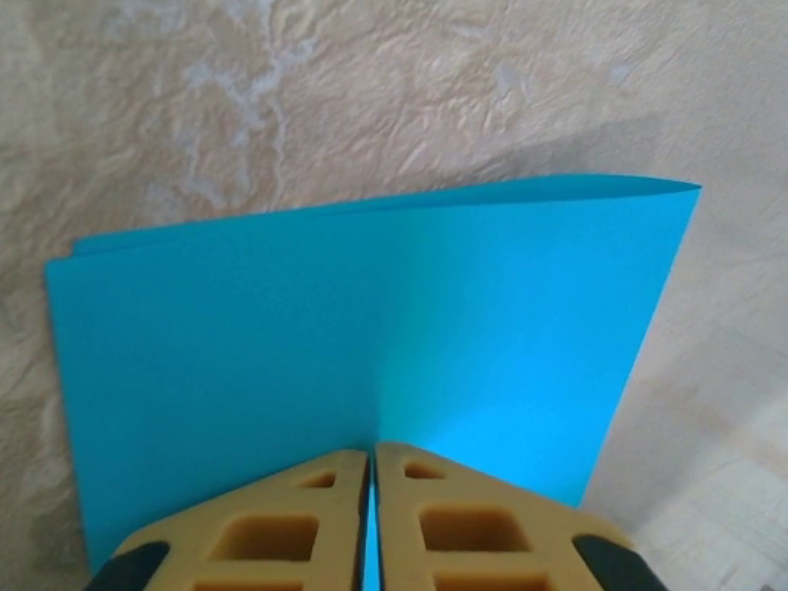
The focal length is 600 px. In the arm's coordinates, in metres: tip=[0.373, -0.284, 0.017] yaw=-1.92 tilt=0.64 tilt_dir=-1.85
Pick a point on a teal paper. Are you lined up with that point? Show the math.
Teal paper: at (465, 323)
Where the gripper would land, going straight down: (364, 468)
Offset right in the image ≈ 0.015 m
Offset up in the image ≈ 0.024 m
Image right, in the arm's axes = (cos(yaw), sin(yaw)) = (cos(-1.92), sin(-1.92)) = (-0.342, -0.940)
Image up, in the arm's axes = (-sin(yaw), cos(yaw)) = (0.940, -0.342)
Move = offset right × image right + offset up × image up = 0.015 × (-0.342, -0.940) + 0.024 × (0.940, -0.342) = (0.017, -0.022) m
Goal = tip + move = (0.373, -0.284) + (0.017, -0.022) = (0.390, -0.306) m
Distance to move = √(0.017² + (-0.022)²) = 0.028 m
Lined up (within 0.02 m)? 0.028 ≥ 0.02, so no
